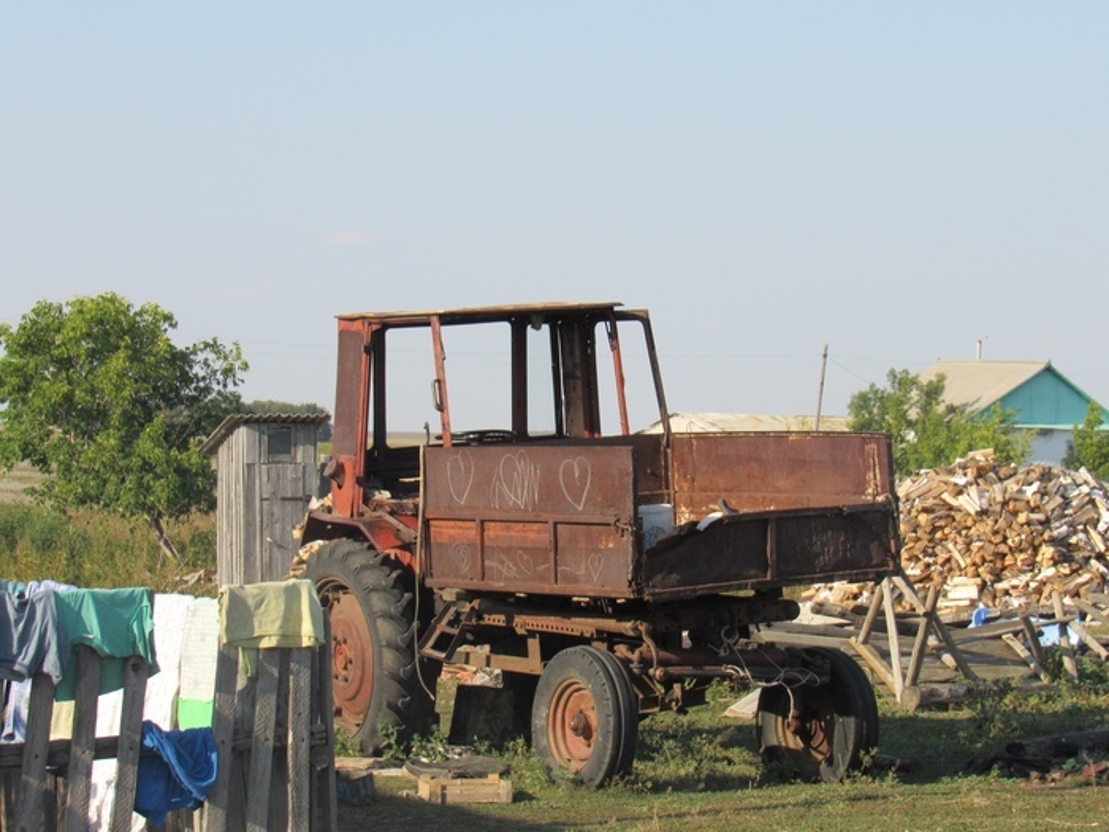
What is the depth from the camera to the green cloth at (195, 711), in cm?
1459.0
